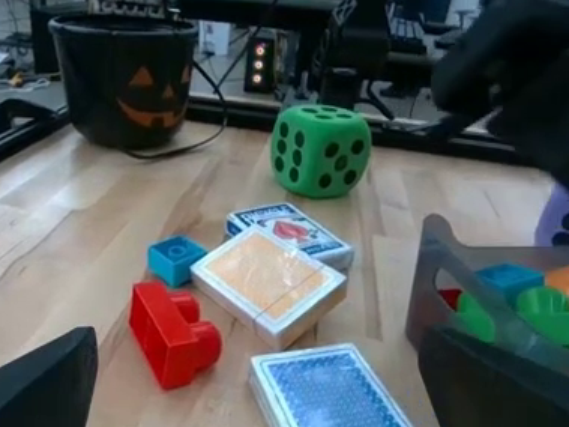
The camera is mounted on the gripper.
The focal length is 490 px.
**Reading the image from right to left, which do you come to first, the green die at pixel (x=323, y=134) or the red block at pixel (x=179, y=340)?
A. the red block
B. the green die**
B.

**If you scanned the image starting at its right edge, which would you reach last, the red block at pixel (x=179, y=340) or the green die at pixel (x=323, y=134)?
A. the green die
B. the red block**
B.

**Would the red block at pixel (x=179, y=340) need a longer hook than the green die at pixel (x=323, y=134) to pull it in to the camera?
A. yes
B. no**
B.

